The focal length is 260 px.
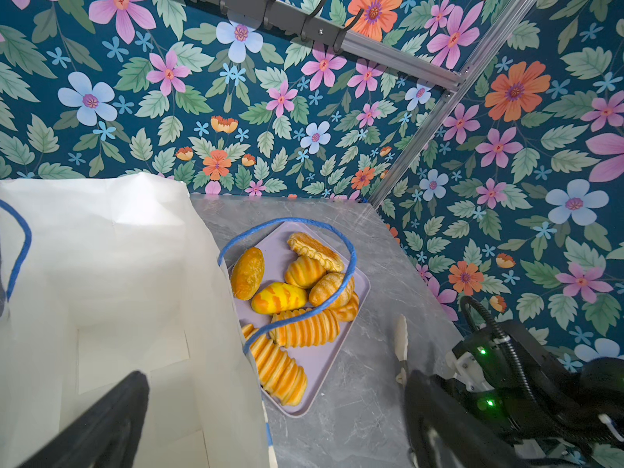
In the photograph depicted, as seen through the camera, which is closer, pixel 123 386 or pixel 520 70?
pixel 123 386

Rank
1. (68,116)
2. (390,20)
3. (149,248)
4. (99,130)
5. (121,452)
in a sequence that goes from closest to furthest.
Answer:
(121,452) < (149,248) < (68,116) < (99,130) < (390,20)

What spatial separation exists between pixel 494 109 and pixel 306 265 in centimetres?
58.5

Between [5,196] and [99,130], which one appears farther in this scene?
[99,130]

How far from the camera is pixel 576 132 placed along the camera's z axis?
1.974ft

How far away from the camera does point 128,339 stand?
381 mm

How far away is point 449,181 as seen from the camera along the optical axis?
2.608 feet

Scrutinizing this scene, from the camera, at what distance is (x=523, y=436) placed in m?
0.359

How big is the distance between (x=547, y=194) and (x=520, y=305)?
0.808ft

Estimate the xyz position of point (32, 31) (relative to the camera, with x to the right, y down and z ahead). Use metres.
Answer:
(-0.412, -0.281, 0.336)

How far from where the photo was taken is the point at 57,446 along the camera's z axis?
0.179 ft

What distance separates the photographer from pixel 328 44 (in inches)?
19.79

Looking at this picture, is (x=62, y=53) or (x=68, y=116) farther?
(x=68, y=116)

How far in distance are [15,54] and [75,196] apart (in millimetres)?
348

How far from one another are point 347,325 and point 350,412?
6.18 inches

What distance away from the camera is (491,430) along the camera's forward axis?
381 millimetres

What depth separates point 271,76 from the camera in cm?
53.9

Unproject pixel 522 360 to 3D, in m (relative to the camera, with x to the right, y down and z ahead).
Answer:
(0.258, 0.147, 0.360)

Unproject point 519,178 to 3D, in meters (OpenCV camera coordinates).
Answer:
(0.473, -0.119, 0.674)

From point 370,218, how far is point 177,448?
0.758m

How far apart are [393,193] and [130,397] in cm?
94.4

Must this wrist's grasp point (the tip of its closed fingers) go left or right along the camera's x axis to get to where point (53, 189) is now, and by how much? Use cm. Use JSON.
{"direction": "left", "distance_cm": 21.3}

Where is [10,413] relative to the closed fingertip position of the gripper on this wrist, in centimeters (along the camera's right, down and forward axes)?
(-19.0, 6.2, 5.7)

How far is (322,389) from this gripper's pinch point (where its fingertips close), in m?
0.437

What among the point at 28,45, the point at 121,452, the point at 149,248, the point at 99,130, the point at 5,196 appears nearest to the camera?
the point at 121,452

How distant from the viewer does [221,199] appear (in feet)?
2.221

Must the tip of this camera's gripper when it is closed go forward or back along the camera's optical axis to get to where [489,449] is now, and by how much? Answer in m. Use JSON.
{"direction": "back", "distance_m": 0.028}
